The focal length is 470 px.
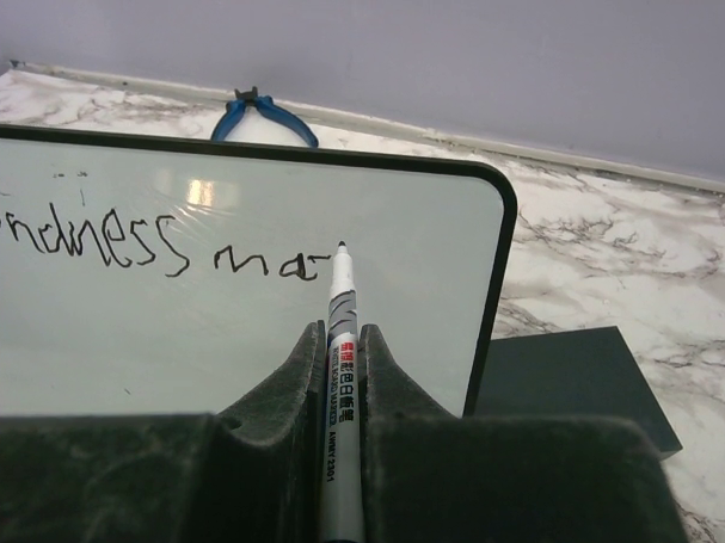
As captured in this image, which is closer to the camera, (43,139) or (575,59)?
(43,139)

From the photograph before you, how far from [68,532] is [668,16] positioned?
0.563 meters

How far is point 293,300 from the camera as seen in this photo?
23.3cm

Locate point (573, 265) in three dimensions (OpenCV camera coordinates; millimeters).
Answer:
(200, -6, 440)

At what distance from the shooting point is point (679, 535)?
1.18 inches

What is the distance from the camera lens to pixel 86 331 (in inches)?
10.12

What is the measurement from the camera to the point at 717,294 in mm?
421

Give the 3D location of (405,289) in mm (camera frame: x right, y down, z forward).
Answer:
(20, 9, 222)

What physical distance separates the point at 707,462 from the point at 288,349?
31.1 centimetres

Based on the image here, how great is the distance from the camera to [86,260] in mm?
237

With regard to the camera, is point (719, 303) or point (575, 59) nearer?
point (719, 303)

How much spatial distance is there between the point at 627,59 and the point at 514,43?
11.4 centimetres

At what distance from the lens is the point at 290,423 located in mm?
76

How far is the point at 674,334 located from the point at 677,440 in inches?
4.56

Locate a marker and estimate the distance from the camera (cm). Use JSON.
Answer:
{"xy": [342, 393], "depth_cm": 10.8}

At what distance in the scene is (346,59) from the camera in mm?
551

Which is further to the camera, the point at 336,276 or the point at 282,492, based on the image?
the point at 336,276

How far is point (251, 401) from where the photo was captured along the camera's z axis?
88 millimetres
